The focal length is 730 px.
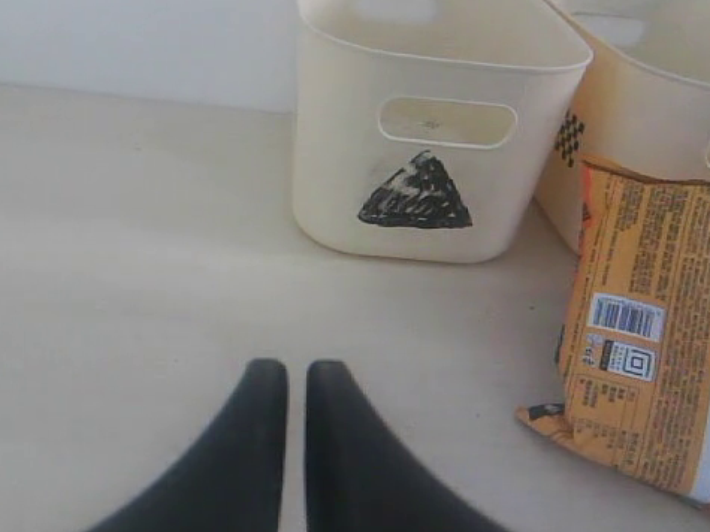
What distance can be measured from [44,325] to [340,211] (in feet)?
0.599

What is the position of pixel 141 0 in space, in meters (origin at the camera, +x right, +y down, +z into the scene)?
(-0.172, -0.214, 0.580)

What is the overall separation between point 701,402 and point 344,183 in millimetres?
221

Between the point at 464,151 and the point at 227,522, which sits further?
the point at 464,151

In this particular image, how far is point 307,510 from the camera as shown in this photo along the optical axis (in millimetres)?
106

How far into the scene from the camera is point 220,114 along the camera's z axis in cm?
61.8

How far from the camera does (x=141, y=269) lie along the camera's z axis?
42.7 cm

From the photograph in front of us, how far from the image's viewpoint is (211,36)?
23.76 inches

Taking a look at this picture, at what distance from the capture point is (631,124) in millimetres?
451

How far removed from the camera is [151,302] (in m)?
0.403

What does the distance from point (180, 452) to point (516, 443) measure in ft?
0.520

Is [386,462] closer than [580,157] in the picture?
Yes

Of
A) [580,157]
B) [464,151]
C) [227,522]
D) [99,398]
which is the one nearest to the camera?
[227,522]

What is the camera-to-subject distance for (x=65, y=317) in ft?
1.259

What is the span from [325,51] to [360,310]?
147 millimetres

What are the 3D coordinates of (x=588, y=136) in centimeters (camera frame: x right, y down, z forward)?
(15.1, -8.4, 48.8)

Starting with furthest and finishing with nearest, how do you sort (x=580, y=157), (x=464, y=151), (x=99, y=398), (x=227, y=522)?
(x=580, y=157) > (x=464, y=151) > (x=99, y=398) > (x=227, y=522)

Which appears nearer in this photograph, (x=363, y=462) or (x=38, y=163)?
(x=363, y=462)

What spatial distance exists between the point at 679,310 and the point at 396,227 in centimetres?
18.2

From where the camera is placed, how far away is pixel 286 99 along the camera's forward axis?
643 mm

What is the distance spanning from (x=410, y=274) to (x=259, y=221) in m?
0.107

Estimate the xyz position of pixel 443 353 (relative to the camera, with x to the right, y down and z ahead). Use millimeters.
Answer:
(48, 48, 407)

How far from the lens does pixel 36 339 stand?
367 mm
